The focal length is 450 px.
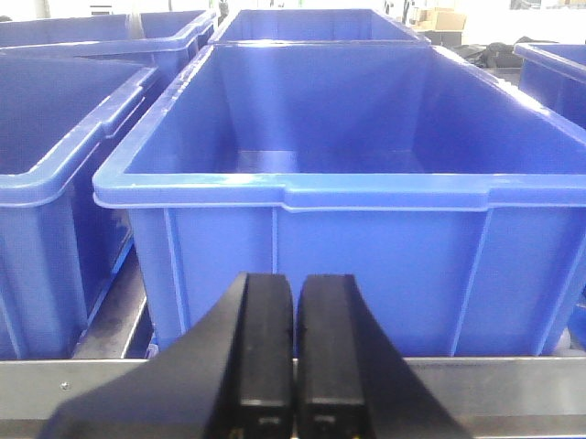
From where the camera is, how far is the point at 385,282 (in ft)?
1.03

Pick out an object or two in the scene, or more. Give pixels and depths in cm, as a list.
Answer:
- blue bin [303,198]: 27.4 cm

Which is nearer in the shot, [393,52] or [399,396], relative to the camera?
[399,396]

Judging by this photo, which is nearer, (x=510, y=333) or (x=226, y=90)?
(x=510, y=333)

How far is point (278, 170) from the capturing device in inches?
26.70

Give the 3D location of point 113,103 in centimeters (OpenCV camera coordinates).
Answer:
(-15.7, -9.0, 42.4)

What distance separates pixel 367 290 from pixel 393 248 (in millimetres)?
39

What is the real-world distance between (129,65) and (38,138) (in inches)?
6.37

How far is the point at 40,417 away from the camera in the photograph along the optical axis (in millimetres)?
349

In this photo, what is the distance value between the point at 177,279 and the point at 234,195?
3.13 inches

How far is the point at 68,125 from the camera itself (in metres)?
0.60

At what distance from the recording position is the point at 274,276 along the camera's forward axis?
12.2 centimetres

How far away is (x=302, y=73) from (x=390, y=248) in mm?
449

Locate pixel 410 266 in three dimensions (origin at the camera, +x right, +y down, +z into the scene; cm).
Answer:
(8.7, 4.6, 30.6)

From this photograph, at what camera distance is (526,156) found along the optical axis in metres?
0.41

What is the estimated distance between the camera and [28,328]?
339 mm

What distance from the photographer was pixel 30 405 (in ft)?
1.14

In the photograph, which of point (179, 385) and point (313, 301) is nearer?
point (179, 385)
